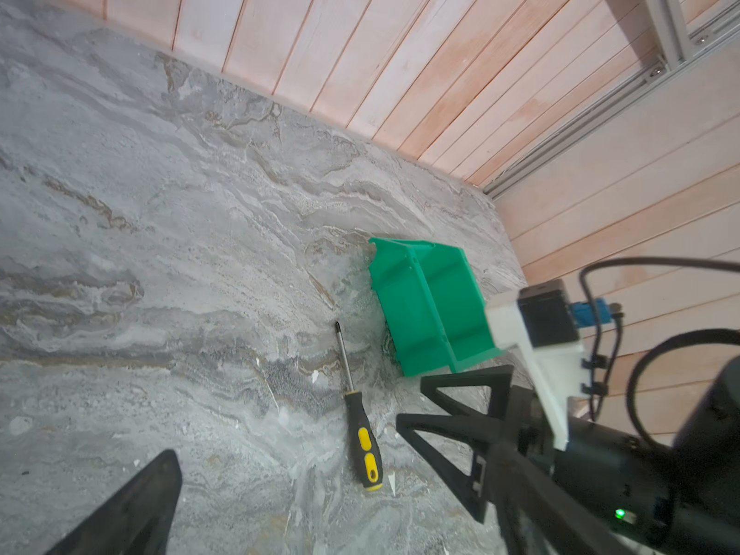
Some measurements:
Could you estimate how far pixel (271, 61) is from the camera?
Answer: Somewhere near 43.9cm.
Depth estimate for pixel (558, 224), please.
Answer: The depth is 77.4cm.
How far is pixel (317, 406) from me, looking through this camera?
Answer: Looks like 30.3cm.
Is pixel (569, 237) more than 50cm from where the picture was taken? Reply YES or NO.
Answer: YES
